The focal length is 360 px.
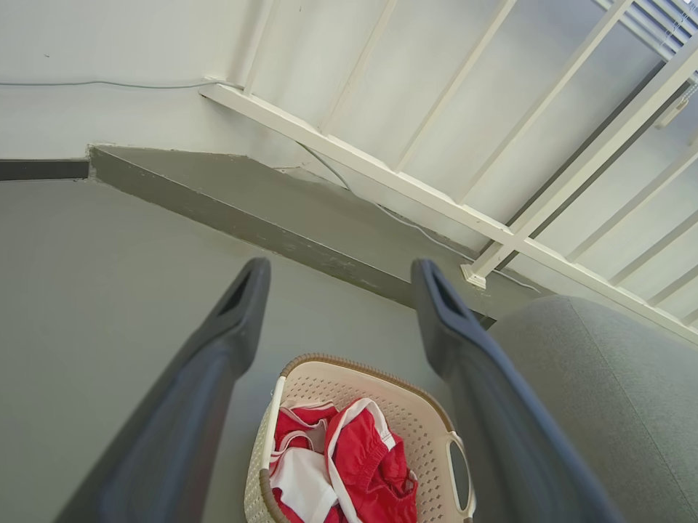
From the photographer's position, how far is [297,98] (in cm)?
88.3

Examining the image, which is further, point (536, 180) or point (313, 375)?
point (536, 180)

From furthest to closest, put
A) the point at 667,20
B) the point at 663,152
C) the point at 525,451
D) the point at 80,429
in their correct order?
the point at 663,152 → the point at 667,20 → the point at 80,429 → the point at 525,451

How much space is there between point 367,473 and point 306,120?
76.2 centimetres

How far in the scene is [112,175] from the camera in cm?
69.1

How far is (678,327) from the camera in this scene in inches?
44.88

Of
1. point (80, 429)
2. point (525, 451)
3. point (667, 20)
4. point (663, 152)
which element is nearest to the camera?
point (525, 451)

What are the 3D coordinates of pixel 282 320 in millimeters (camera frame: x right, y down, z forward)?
(-132, 116, 698)

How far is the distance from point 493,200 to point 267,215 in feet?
2.499

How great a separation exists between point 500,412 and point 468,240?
1210 millimetres

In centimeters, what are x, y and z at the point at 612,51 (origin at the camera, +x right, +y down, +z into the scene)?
(66.2, -52.8, 87.5)

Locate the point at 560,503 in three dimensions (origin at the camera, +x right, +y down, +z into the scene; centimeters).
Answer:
(3.0, 3.5, 5.2)

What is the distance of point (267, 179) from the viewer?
903mm

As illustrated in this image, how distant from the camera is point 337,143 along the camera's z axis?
79.7 cm

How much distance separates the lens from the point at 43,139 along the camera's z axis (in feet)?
1.911

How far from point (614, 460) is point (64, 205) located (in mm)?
963

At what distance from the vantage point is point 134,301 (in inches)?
22.34

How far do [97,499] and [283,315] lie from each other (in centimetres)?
67.0

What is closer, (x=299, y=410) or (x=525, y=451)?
(x=525, y=451)

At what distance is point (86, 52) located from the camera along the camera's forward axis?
52.5 cm

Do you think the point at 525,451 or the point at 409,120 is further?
the point at 409,120

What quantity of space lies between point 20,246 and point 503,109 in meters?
1.132

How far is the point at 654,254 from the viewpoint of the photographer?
101.4 cm
